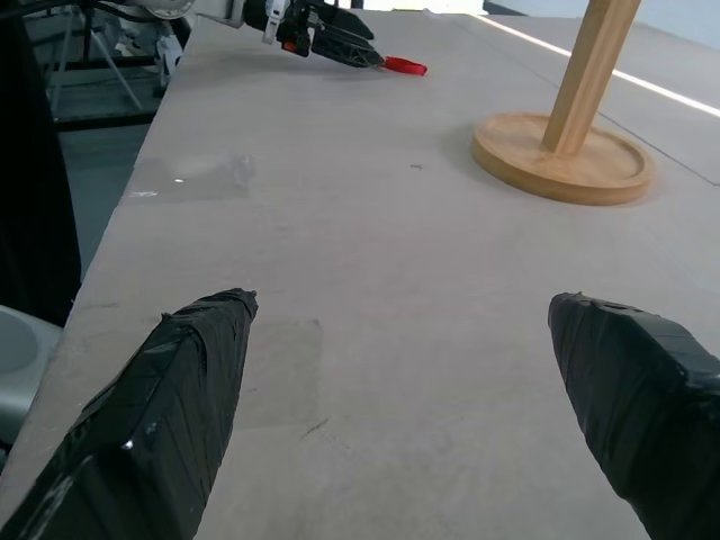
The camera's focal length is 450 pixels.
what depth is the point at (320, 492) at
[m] The distance between the lens and the point at (320, 492) is 0.129m.
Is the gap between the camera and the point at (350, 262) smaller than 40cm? Yes
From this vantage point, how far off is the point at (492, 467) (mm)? The distance between the lens and the point at (492, 467) is 136mm.
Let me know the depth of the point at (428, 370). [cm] Looking through the camera, the point at (428, 370) is about 16.5cm away.
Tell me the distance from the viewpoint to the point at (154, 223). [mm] The point at (154, 223) appears at a camera distance of 232mm.
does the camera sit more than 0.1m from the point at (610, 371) No
